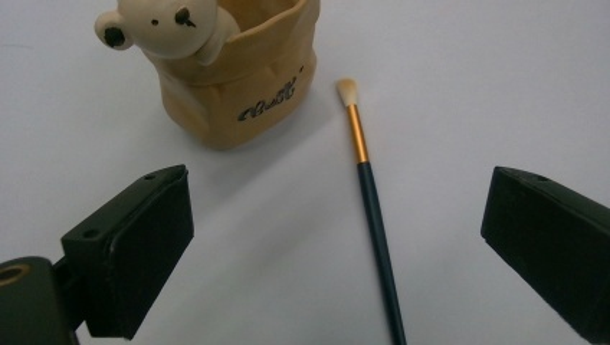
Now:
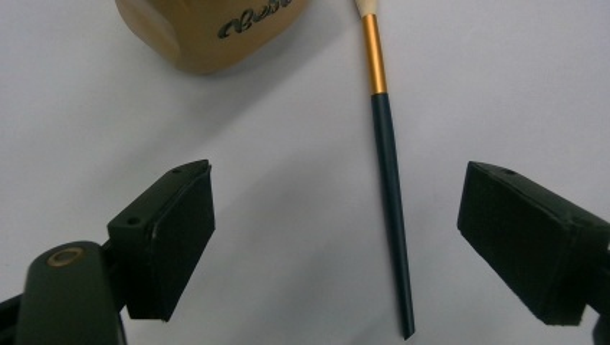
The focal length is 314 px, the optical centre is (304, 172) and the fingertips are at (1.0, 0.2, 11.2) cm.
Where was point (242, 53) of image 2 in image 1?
[254, 133]
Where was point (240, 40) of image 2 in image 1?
[254, 123]
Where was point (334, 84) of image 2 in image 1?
[326, 156]
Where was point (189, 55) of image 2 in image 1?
[215, 132]
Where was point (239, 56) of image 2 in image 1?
[251, 136]
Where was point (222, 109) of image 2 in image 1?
[235, 177]
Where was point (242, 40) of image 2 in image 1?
[255, 123]
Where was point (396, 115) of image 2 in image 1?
[378, 180]
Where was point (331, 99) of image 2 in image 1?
[324, 168]
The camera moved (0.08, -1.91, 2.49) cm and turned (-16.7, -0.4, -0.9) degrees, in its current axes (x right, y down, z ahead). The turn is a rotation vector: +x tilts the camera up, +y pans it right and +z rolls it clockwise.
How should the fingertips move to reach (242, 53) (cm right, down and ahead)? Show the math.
Same point in image 1: (254, 133)
Lens distortion: small
Corrected for the turn = (254, 133) rotated by (16.7, 0.4, 0.9) degrees = (254, 33)
Shift in y = 33 - 53 = -20 px
Pixels from centre = 33 - 172 = -139 px
Depth = (focal length * move down - pixels from centre * move ahead) / shift = (314 * (-1.91) - (-139) * 2.49) / (-20) = (-599.74 - (-346.11)) / (-20) = -253.63 / (-20) = 12.7 cm
Right of the camera = (x - centre x) * depth / focal length = (242 - 304) * 12.7 / 314 = -2.5 cm
Down from the camera = (y - centre y) * depth / focal length = (53 - 172) * 12.7 / 314 = -4.8 cm
Offset = (right, down, depth) - fingertips = (-2.5, -4.8, 12.7) - (1.0, 0.2, 11.2) = (-3.5, -5.0, 1.5) cm
Would the fingertips close on that exact spot? no
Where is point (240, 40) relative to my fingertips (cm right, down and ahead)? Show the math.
Same point in image 1: (254, 123)
Lens distortion: small
Corrected for the turn = (254, 123) rotated by (16.7, 0.4, 0.9) degrees = (253, 21)
Shift in y = 21 - 40 = -19 px
Pixels from centre = 21 - 172 = -151 px
Depth = (focal length * move down - pixels from centre * move ahead) / shift = (314 * (-1.91) - (-151) * 2.49) / (-19) = (-599.74 - (-375.99)) / (-19) = -223.75 / (-19) = 11.8 cm
Right of the camera = (x - centre x) * depth / focal length = (240 - 304) * 11.8 / 314 = -2.4 cm
Down from the camera = (y - centre y) * depth / focal length = (40 - 172) * 11.8 / 314 = -5.0 cm
Offset = (right, down, depth) - fingertips = (-2.4, -5.0, 11.8) - (1.0, 0.2, 11.2) = (-3.4, -5.2, 0.6) cm
Would the fingertips close on that exact spot? no
